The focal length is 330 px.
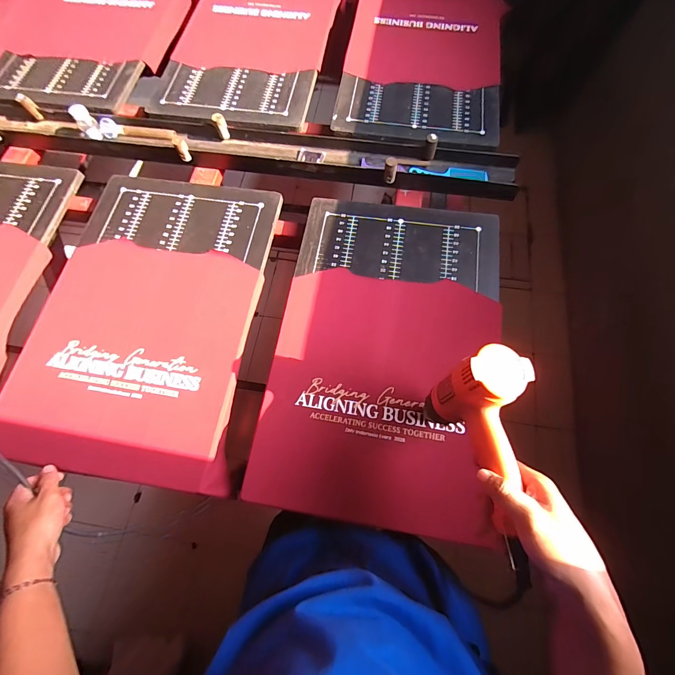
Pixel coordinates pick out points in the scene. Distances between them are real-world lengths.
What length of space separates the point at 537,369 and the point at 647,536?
0.694 m

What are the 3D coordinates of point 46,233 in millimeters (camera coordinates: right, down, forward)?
(-631, -228, 739)

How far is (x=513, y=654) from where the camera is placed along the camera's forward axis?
35.3 centimetres

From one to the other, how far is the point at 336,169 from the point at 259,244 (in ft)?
0.828

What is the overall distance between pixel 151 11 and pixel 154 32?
0.267ft

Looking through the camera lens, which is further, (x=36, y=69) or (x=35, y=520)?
(x=36, y=69)

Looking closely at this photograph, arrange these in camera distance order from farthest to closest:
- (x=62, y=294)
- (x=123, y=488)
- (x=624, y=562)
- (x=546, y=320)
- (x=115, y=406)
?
(x=546, y=320) → (x=123, y=488) → (x=624, y=562) → (x=62, y=294) → (x=115, y=406)

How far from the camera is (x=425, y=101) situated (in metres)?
0.802

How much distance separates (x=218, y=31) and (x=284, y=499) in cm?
123.6

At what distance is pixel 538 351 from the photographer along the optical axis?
1587mm

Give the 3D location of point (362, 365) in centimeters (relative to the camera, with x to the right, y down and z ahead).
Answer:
(4.7, 4.9, 60.5)

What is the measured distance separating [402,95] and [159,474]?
3.228 ft

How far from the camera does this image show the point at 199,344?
0.635 m

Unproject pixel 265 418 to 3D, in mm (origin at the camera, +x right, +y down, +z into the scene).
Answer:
(-122, 137, 586)

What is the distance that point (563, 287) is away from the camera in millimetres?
1576

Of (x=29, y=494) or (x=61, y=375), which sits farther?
(x=61, y=375)

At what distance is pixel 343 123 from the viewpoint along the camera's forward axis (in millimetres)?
785

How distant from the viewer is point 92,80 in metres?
0.873

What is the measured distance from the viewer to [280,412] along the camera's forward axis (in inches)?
23.16

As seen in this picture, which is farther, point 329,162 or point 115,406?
point 329,162

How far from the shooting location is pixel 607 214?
4.748ft

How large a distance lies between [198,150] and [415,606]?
924 mm

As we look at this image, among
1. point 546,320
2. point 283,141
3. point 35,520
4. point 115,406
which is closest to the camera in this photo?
point 35,520
